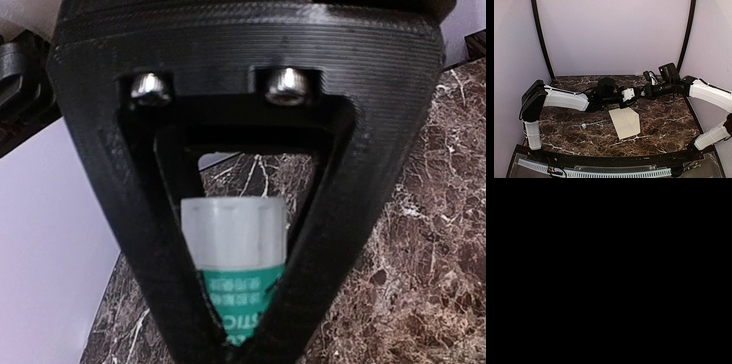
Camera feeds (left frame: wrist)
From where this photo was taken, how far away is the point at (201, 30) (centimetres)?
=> 4.2
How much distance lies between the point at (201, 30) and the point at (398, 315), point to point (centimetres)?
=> 27.5
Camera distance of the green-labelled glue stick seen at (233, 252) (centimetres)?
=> 6.0
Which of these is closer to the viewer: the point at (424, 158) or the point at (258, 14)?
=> point at (258, 14)
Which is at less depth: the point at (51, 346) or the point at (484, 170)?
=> point at (484, 170)
